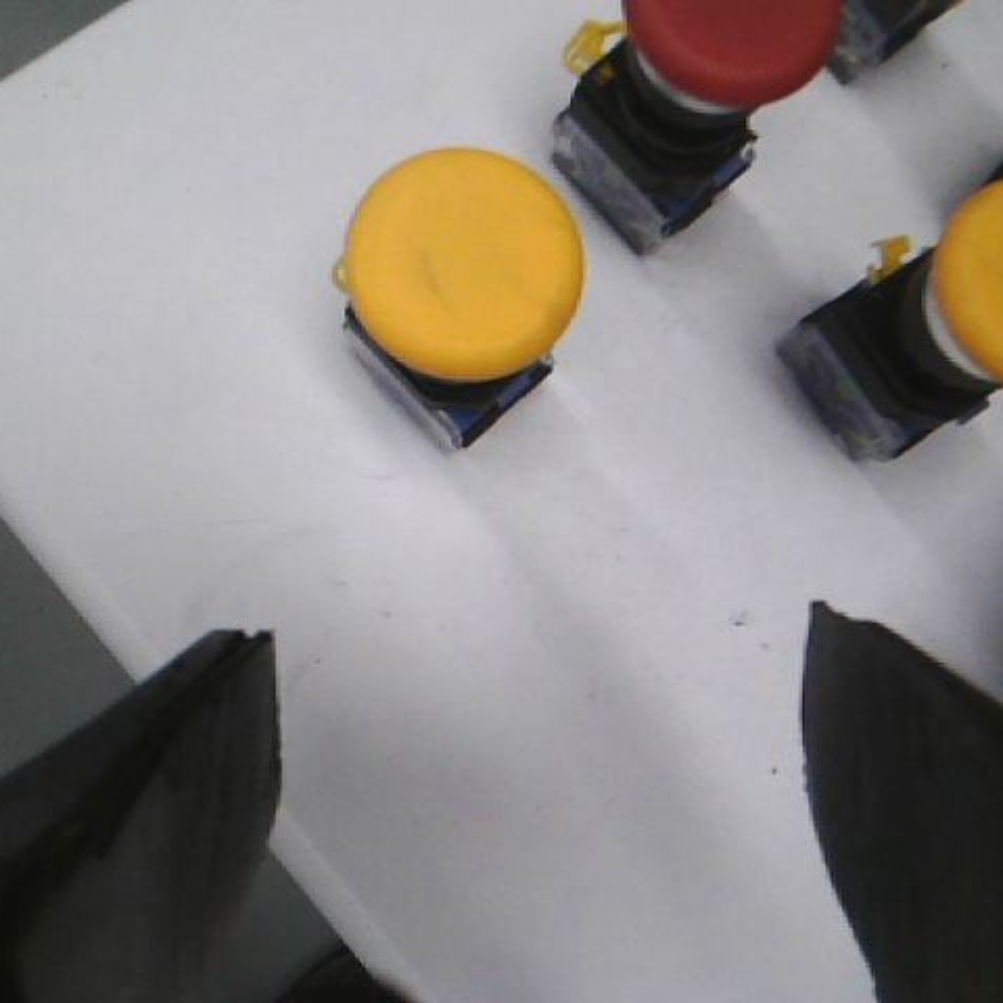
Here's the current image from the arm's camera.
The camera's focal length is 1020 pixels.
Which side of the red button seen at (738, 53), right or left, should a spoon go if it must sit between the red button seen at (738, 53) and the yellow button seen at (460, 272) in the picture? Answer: left
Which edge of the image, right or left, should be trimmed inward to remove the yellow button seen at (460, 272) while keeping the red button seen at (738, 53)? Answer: left
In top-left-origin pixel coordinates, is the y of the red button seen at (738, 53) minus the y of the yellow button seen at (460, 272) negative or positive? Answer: negative
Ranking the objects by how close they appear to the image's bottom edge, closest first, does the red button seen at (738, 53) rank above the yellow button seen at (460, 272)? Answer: no
